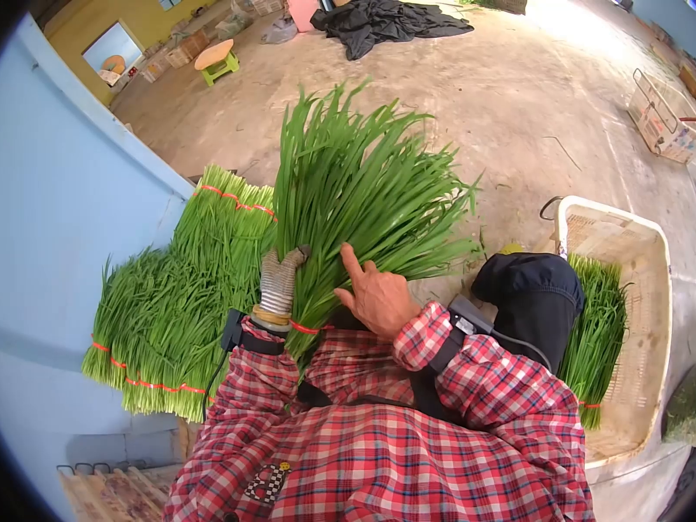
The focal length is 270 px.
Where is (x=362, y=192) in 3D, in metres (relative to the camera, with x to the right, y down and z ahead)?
(0.020, -0.101, 0.387)

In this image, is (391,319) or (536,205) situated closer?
(391,319)

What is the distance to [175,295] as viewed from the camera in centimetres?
70.1

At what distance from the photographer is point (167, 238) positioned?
0.903m

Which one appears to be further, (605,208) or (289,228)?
(605,208)

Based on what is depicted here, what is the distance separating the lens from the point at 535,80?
1041 millimetres

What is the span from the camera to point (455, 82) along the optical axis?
1146mm

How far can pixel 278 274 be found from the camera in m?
0.373

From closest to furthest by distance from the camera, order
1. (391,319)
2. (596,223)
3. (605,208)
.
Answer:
(391,319), (605,208), (596,223)

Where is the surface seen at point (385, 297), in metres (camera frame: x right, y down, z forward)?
(0.049, 0.048, 0.345)

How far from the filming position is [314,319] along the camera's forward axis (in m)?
0.439

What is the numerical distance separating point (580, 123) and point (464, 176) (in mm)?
905

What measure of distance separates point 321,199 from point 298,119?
0.407 ft

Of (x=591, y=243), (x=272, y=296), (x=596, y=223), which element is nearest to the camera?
(x=272, y=296)

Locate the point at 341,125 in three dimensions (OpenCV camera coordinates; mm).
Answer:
(-11, -188, 340)

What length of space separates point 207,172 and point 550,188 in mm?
1354

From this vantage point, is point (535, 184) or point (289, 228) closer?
point (289, 228)

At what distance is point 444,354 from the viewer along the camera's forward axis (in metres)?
0.296

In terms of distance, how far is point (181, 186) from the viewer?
36.95 inches

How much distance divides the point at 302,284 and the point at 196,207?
63.1 centimetres

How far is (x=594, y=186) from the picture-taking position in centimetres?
75.8

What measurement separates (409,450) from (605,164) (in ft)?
4.742

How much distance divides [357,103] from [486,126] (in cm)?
64.2
